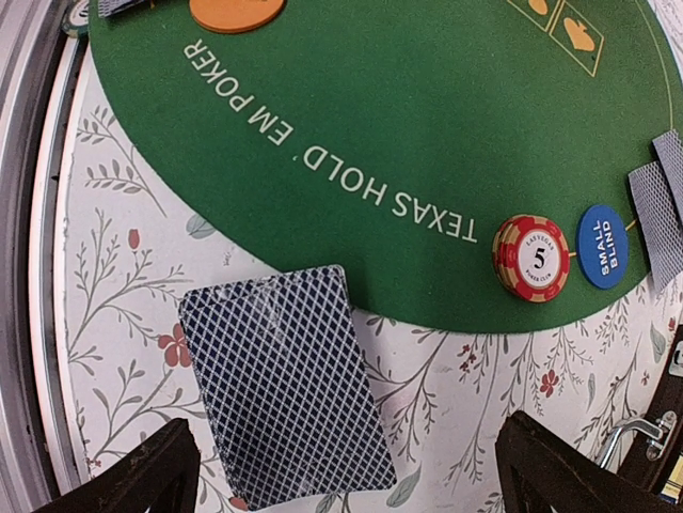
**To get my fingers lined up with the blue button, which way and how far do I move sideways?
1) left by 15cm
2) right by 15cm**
2

